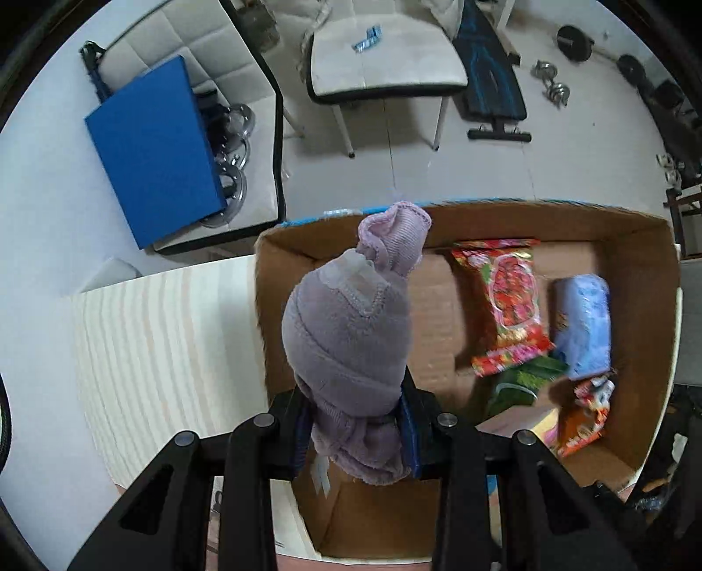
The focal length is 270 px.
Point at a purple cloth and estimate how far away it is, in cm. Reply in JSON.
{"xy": [347, 328], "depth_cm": 7.4}
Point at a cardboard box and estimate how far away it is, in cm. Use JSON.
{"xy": [352, 518], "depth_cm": 17.2}
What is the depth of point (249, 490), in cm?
4.6
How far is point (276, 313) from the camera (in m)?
0.146
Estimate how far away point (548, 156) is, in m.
0.798
